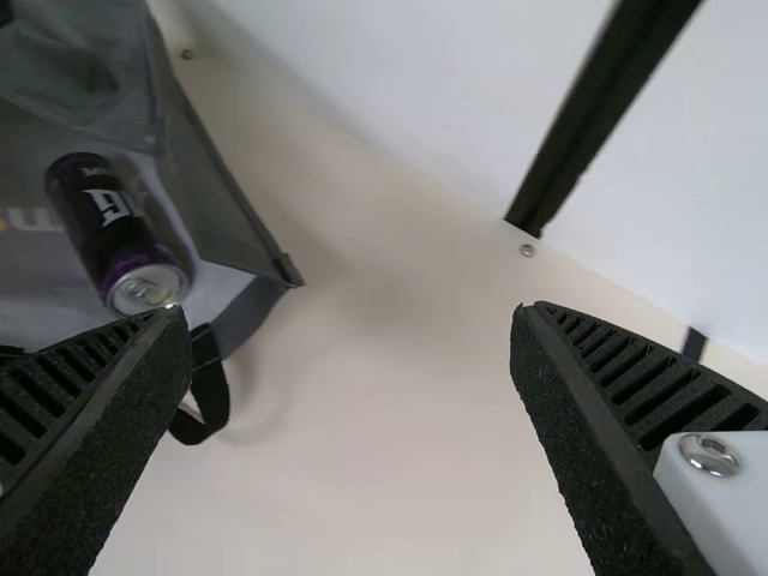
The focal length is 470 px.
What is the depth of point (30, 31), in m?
0.206
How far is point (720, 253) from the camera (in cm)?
35.6
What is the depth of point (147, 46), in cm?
27.2
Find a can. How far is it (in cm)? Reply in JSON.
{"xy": [137, 275], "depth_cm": 30.9}
